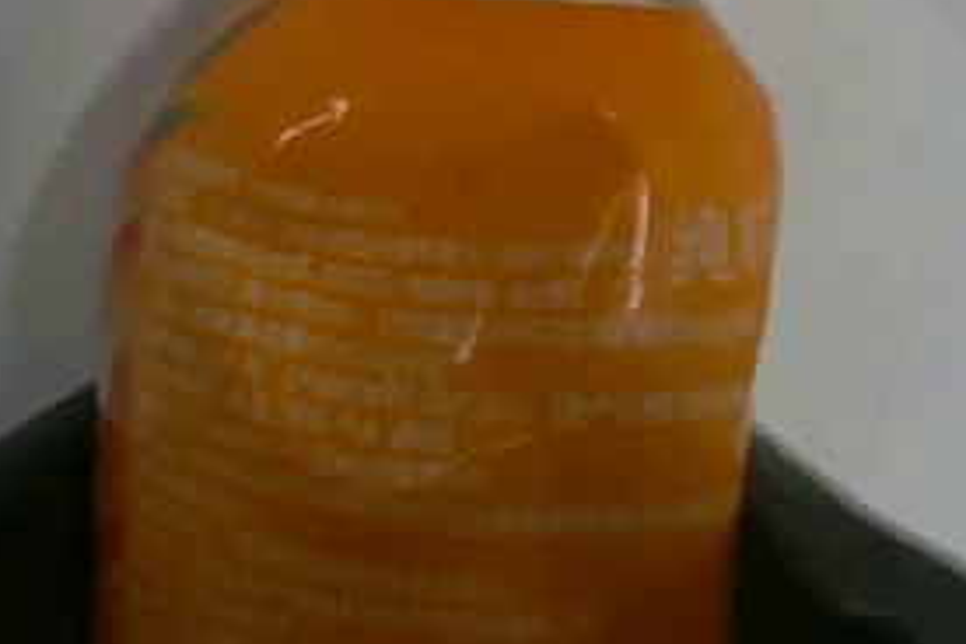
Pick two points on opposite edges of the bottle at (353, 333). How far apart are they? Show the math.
Real span ≈ 5.2 cm
Edge pixels: (115, 310), (749, 372)
Span in pixels = √((749 - 115)² + (372 - 310)²) = 637 px
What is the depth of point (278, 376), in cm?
10.2
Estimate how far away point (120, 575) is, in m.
0.115
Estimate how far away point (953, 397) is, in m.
0.184
